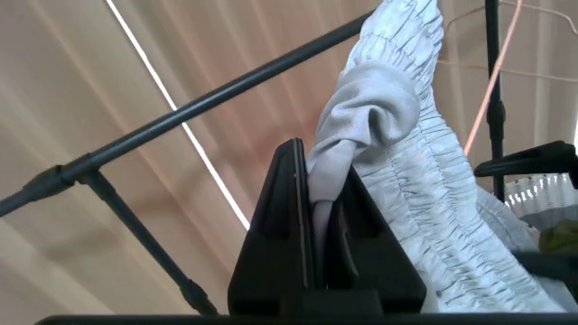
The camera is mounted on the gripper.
From where the picture was taken, point (184, 14) is about 58.4 cm away.
From where the picture was taken, point (247, 43) is about 62.7 cm away.
From where the picture was taken, point (158, 187) is about 69.1 cm away.
From where the picture was taken, point (573, 211) is about 91.1 cm away.
From where the picture was taken, point (45, 132) is about 52.7 cm away.
From where the picture was taken, point (251, 187) is about 75.6 cm away.
Along the camera's viewing axis, point (125, 58) is 54.3 cm out.
Straight-line distance, point (158, 187) to point (251, 187): 22.3 cm.
